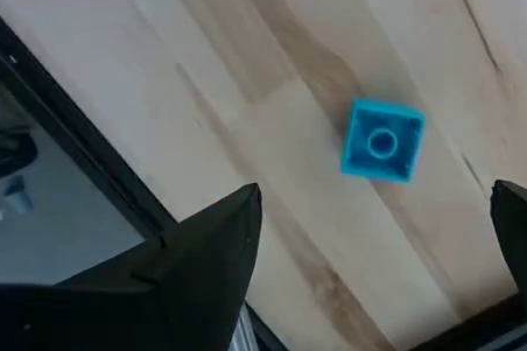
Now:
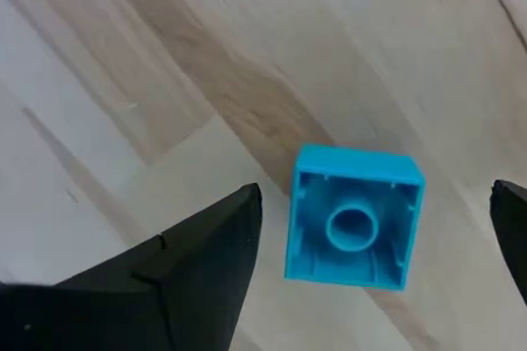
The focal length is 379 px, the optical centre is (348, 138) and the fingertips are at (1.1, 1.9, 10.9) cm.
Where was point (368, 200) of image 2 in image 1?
[391, 132]
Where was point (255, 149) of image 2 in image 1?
[321, 100]
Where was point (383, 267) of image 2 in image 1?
[398, 174]
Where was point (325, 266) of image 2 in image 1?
[364, 171]
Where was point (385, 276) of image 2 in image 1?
[397, 175]
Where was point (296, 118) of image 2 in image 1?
[348, 81]
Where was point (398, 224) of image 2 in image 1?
[408, 142]
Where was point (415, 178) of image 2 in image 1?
[420, 116]
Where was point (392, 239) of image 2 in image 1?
[404, 151]
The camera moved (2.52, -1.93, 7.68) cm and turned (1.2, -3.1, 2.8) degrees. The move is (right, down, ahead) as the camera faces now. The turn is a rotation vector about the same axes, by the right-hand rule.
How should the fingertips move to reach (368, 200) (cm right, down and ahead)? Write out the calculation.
Match in image 1: (391, 132)
Lens distortion: small
With the camera's turn undone = (391, 132) rotated by (-1.2, 3.1, -2.8) degrees = (412, 137)
Shift in y = 137 − 200 = -63 px
Pixels from centre = 137 − 138 = -1 px
Depth = (focal length × move down − pixels from centre × move ahead) ÷ shift = (379 × (-1.93) − (-1) × 7.68) ÷ (-63) = (-731.47 − (-7.68)) ÷ (-63) = -723.79 ÷ (-63) = 11.5 cm
Right of the camera = (x − centre x) × depth ÷ focal length = (368 − 348) × 11.5 ÷ 379 = 0.6 cm
Down from the camera = (y − centre y) × depth ÷ focal length = (200 − 138) × 11.5 ÷ 379 = 1.9 cm
Offset = (right, down, depth) − fingertips = (0.6, 1.9, 11.5) − (1.1, 1.9, 10.9) = (-0.5, 0.0, 0.6) cm
Between the fingers? maybe
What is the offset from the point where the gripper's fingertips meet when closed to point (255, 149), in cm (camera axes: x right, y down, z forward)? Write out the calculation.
Match in image 1: (321, 100)
Lens distortion: small
With the camera's turn undone = (321, 100) rotated by (-1.2, 3.1, -2.8) degrees = (340, 109)
Shift in x = 340 − 255 = 85 px
Pixels from centre = 340 − 348 = -8 px
Depth = (focal length × move right − pixels from centre × move ahead) ÷ shift = (379 × 2.52 − (-8) × 7.68) ÷ 85 = (955.08 − (-61.44)) ÷ 85 = 1016.52 ÷ 85 = 12.0 cm
Right of the camera = (x − centre x) × depth ÷ focal length = (255 − 348) × 12.0 ÷ 379 = -2.9 cm
Down from the camera = (y − centre y) × depth ÷ focal length = (149 − 138) × 12.0 ÷ 379 = 0.3 cm
Offset = (right, down, depth) − fingertips = (-2.9, 0.3, 12.0) − (1.1, 1.9, 10.9) = (-4.0, -1.6, 1.1) cm
Between the fingers? no
